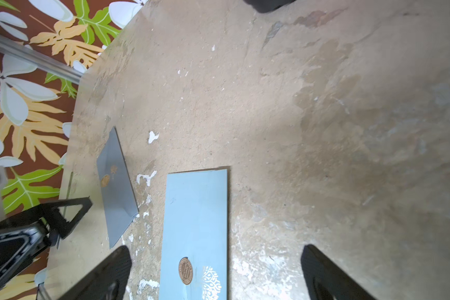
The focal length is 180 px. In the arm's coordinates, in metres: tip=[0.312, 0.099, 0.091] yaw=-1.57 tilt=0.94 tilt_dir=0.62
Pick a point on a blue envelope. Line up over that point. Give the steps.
Blue envelope: at (195, 212)
Spot straight below the gripper: (271, 235)
Gap right in the picture ≈ -0.092 m
Gap up in the picture ≈ 0.016 m
Picture right, in the arm's axes = (cos(yaw), sin(yaw)) = (cos(-1.57), sin(-1.57)) = (0.001, -1.000)
Picture up, in the arm's axes = (-sin(yaw), cos(yaw)) = (1.000, 0.001)
Move = gap right × picture right + gap up × picture up = -0.092 × (0.001, -1.000) + 0.016 × (1.000, 0.001) = (0.016, 0.092) m
Goal = tip + move = (0.312, 0.099) + (0.016, 0.092) = (0.328, 0.191) m
Distance to move = √(0.016² + 0.092²) = 0.093 m
Lined up already (within 0.02 m)? 0.093 ≥ 0.02, so no
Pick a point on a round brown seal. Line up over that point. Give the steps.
Round brown seal: at (185, 268)
Spot straight below the gripper: (271, 235)
Gap right in the picture ≈ -0.110 m
Gap up in the picture ≈ -0.046 m
Picture right, in the arm's axes = (cos(yaw), sin(yaw)) = (cos(-1.57), sin(-1.57)) = (0.001, -1.000)
Picture up, in the arm's axes = (-sin(yaw), cos(yaw)) = (1.000, 0.001)
Move = gap right × picture right + gap up × picture up = -0.110 × (0.001, -1.000) + (-0.046) × (1.000, 0.001) = (-0.046, 0.110) m
Goal = tip + move = (0.312, 0.099) + (-0.046, 0.110) = (0.266, 0.209) m
Distance to move = √((-0.046)² + 0.110²) = 0.119 m
Lined up already (within 0.02 m)? 0.119 ≥ 0.02, so no
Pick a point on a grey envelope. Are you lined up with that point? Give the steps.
Grey envelope: at (118, 195)
Spot straight below the gripper: (271, 235)
Gap right in the picture ≈ -0.306 m
Gap up in the picture ≈ 0.039 m
Picture right, in the arm's axes = (cos(yaw), sin(yaw)) = (cos(-1.57), sin(-1.57)) = (0.001, -1.000)
Picture up, in the arm's axes = (-sin(yaw), cos(yaw)) = (1.000, 0.001)
Move = gap right × picture right + gap up × picture up = -0.306 × (0.001, -1.000) + 0.039 × (1.000, 0.001) = (0.039, 0.306) m
Goal = tip + move = (0.312, 0.099) + (0.039, 0.306) = (0.351, 0.405) m
Distance to move = √(0.039² + 0.306²) = 0.308 m
Lined up (within 0.02 m)? 0.308 ≥ 0.02, so no
